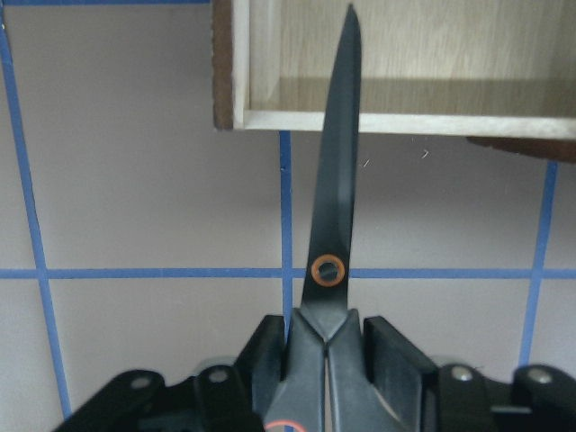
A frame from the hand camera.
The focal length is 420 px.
farther from lens, the blade @ column 337, row 180 or pixel column 285, row 188	pixel column 285, row 188
farther from lens, pixel column 147, row 190 or the drawer @ column 406, row 121	pixel column 147, row 190
farther from lens, pixel column 282, row 404 or pixel column 210, row 338	pixel column 210, row 338
